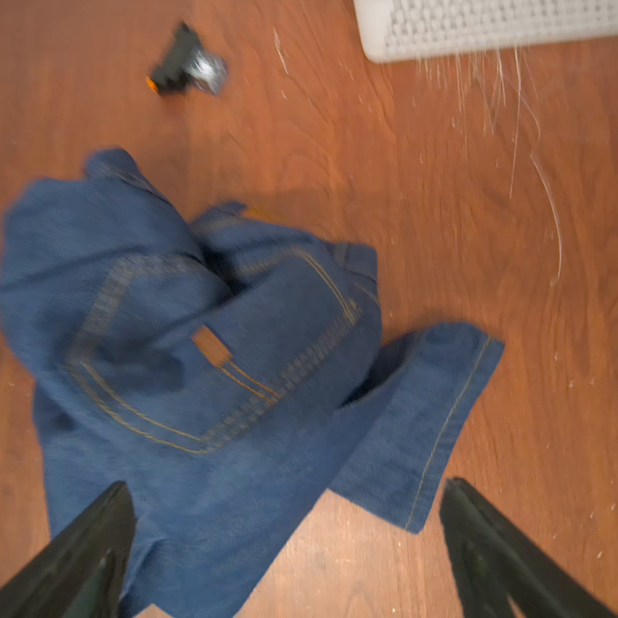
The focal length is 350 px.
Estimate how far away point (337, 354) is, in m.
0.211
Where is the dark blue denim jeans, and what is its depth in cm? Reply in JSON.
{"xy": [222, 389], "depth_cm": 18.2}
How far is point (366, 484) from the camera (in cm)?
28.2
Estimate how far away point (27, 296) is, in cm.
20.2
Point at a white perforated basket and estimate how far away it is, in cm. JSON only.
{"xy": [405, 29], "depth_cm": 30.7}
